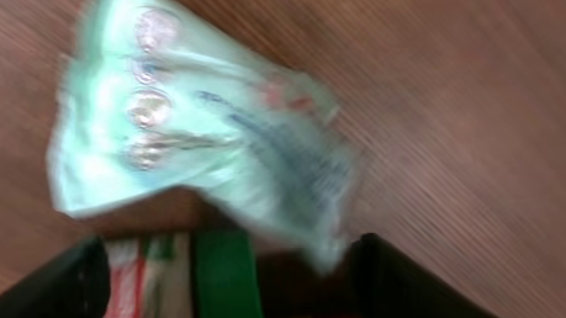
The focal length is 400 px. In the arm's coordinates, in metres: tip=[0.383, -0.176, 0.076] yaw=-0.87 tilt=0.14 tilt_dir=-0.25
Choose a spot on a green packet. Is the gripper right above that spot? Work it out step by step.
Green packet: at (190, 115)
Spot straight below the gripper: (211, 128)
Offset right in the picture ≈ -0.008 m
Offset up in the picture ≈ 0.007 m
Picture right, in the arm's axes = (cos(yaw), sin(yaw)) = (cos(-0.87), sin(-0.87)) = (0.645, -0.764)
Picture up, in the arm's axes = (-sin(yaw), cos(yaw)) = (0.764, 0.645)
Move = offset right · picture right + offset up · picture up = -0.008 · (0.645, -0.764) + 0.007 · (0.764, 0.645) = (0.000, 0.011) m
Goal = tip + move = (0.383, -0.176) + (0.000, 0.011) = (0.383, -0.165) m
Length of the move = √(0.000² + 0.011²) = 0.011 m
Lined up (within 0.02 m)? 0.011 < 0.02, so yes
